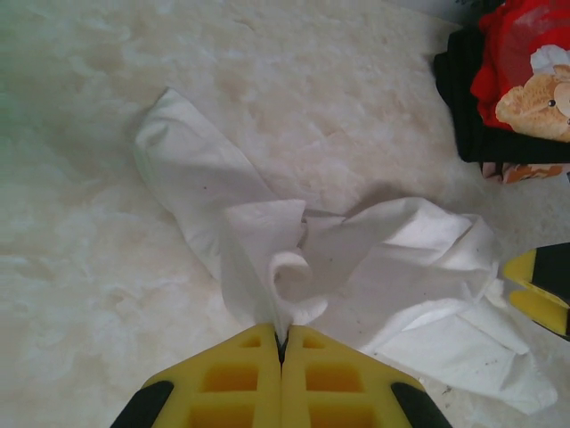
Depth to the white cloth @ (373, 258), please. Tell me briefly.
Roughly 351 mm.

What depth would a depth sensor at the camera report for the spot at (345, 41)? Tell me briefly.
Somewhere near 498 mm.

How far into the scene is the spot at (393, 206), counting from the camera? Tell me briefly.
Roughly 390 mm from the viewpoint.

Who's closer to the camera, the spot at (435, 41) or the spot at (478, 112)? Answer in a sentence.
The spot at (478, 112) is nearer.

Estimate, in the real 3D scene, the distance from the white cloth @ (373, 258) to the spot at (70, 290). Tell me briefly.
275 mm or so.

Find the depth of the spot at (442, 77). Answer in a sentence.
I'd say 540 mm.

Q: distance between the spot at (461, 298) and the spot at (345, 41)? Tell me briefly.
Straight line: 376 mm.

Give me the depth of the spot at (70, 290). Tell me briefly.
286 mm, roughly.

